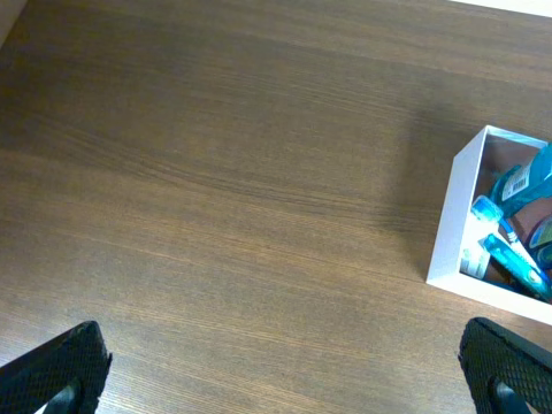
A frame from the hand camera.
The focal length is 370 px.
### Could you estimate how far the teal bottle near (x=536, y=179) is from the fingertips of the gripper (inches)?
16.5

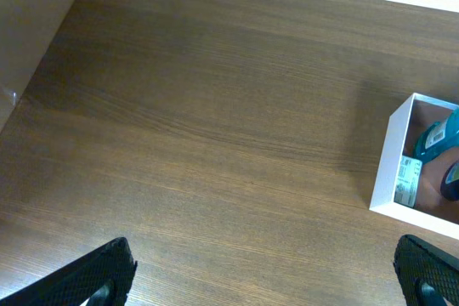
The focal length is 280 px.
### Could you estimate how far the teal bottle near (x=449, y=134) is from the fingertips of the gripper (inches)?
16.6

